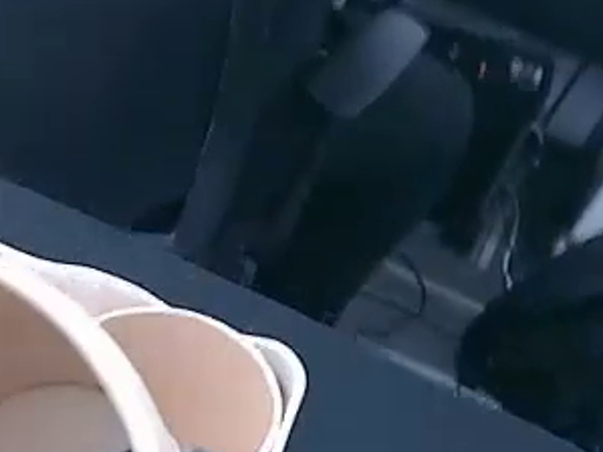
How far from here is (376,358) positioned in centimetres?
50.2

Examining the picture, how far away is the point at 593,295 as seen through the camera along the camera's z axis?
137.4cm

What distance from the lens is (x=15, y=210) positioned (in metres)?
0.524

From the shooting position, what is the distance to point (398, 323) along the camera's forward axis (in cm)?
161.1

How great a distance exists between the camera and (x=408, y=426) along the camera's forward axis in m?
0.474

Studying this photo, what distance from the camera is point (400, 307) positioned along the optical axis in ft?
5.386

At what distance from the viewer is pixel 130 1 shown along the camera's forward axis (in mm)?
789
